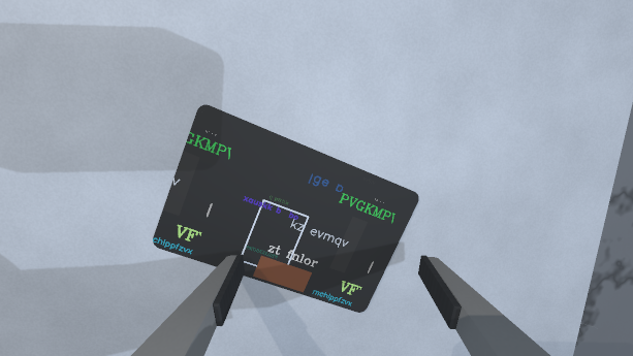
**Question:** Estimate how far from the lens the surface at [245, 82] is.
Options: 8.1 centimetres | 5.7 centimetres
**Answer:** 8.1 centimetres

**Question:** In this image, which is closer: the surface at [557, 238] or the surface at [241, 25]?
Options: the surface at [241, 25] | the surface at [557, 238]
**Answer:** the surface at [241, 25]

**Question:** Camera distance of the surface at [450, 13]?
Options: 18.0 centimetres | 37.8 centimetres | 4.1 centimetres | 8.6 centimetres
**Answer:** 8.6 centimetres

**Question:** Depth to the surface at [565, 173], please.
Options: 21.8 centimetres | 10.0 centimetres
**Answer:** 10.0 centimetres

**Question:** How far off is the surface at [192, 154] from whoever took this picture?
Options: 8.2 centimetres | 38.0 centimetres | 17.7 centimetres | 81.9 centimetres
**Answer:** 8.2 centimetres

